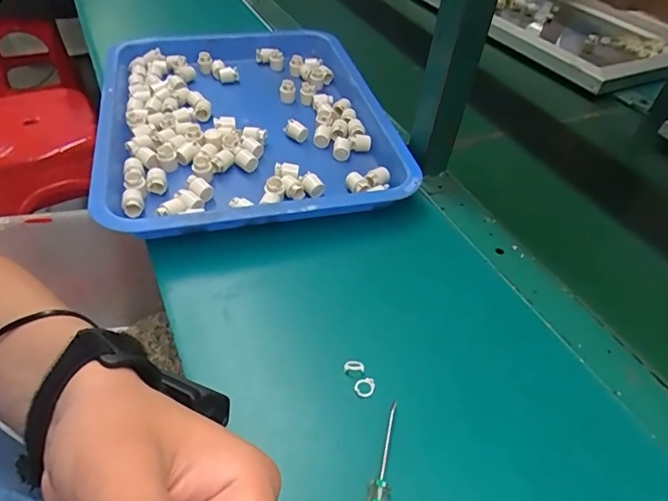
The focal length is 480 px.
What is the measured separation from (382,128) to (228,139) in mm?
188

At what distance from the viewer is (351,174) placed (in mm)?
542

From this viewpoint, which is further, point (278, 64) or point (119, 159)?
point (278, 64)

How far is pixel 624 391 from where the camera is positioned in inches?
15.20

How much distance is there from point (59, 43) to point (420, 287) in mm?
2081

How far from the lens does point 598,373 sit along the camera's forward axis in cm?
40.0

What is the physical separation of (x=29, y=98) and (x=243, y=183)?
97.7 cm

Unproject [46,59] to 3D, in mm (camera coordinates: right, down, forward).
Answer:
(-1302, -865, 2169)

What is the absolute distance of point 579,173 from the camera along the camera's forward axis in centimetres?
73.6

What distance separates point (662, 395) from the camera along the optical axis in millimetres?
387

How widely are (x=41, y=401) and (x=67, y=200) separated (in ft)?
3.292

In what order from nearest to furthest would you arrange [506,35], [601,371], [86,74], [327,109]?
[601,371], [327,109], [506,35], [86,74]

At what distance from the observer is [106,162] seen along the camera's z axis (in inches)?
20.34

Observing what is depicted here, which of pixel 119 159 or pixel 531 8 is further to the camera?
pixel 531 8

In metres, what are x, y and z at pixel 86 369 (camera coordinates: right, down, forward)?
(-0.110, 0.053, 0.213)

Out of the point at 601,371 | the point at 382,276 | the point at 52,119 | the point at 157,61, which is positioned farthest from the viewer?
the point at 52,119

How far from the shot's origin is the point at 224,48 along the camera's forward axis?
0.769 meters

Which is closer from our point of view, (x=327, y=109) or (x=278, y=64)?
(x=327, y=109)

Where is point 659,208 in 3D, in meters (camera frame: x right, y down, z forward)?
(0.455, -0.059, 0.668)

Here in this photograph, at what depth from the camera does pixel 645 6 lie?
97.7cm

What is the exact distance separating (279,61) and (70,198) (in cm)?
64.1

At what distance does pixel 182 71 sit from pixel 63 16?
1689mm

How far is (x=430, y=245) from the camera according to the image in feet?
1.675
